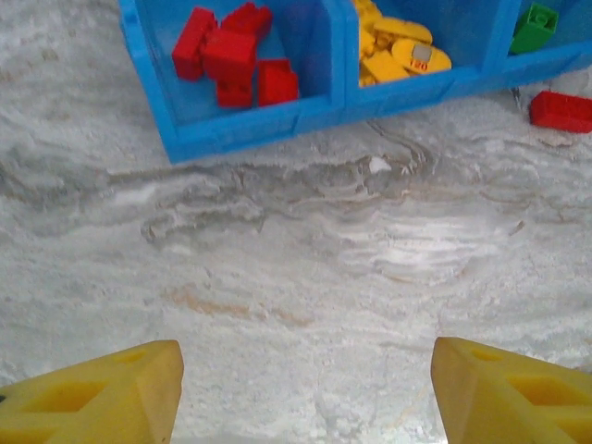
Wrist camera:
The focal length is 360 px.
[request] How much extra depth does the point at x=183, y=241 have over the point at x=38, y=383 (mm)?
[reply] 241 mm.
[request] Calculate the distance from the point at x=38, y=383 to the point at x=229, y=77. I need it in mm.
[reply] 306 mm.
[request] What is the distance between the point at x=183, y=241 and the point at x=131, y=264, measured point to point (mm)?
[reply] 45 mm.
[request] what depth is the point at x=229, y=77 at
I need it in mm.
[reply] 327 mm.
